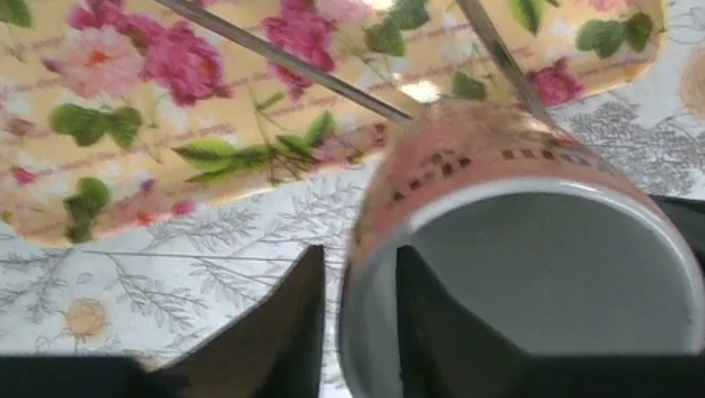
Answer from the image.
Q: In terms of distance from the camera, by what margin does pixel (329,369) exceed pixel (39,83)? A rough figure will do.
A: 69 millimetres
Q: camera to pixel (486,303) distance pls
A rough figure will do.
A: 161 millimetres
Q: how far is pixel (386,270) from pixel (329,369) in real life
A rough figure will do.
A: 231 millimetres
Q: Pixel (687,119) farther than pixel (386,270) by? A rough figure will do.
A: 196 millimetres
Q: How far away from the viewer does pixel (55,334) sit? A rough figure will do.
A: 317 millimetres
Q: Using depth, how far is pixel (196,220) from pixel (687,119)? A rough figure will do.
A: 239 millimetres
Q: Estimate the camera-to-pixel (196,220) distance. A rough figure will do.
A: 307 millimetres
